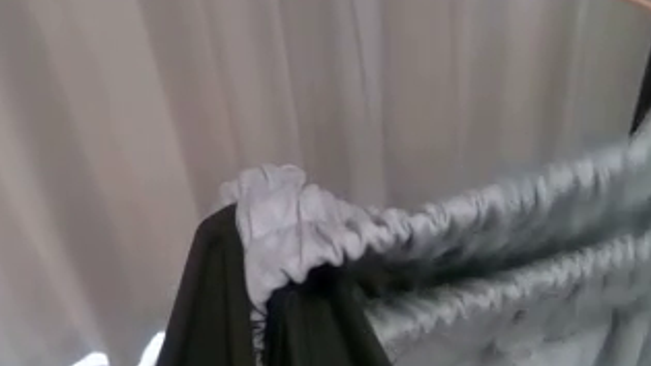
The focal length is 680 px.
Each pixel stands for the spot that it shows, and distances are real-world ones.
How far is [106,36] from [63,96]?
0.121 m

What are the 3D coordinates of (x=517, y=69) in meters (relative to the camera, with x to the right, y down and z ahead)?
(0.367, -0.221, 1.448)

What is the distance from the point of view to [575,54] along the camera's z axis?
57.60 inches

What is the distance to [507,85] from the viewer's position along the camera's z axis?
57.56 inches

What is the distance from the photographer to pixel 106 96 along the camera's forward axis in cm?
108.2

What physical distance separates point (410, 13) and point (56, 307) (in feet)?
2.812

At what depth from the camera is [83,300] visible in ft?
4.042

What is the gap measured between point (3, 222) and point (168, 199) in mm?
305

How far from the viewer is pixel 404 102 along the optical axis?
1.362 metres

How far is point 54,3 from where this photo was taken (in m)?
0.970

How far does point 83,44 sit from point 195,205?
37.0cm

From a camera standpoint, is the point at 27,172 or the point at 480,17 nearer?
the point at 27,172

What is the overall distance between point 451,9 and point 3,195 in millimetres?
861

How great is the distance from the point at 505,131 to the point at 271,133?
1.813ft

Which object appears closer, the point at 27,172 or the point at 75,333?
the point at 27,172

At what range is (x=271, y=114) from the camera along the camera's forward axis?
122.1cm

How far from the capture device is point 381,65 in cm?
126.4

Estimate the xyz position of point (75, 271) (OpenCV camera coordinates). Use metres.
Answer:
(-0.470, 0.165, 1.191)

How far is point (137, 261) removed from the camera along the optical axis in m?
1.264

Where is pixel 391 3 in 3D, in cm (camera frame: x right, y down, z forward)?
(10.4, -30.8, 122.8)
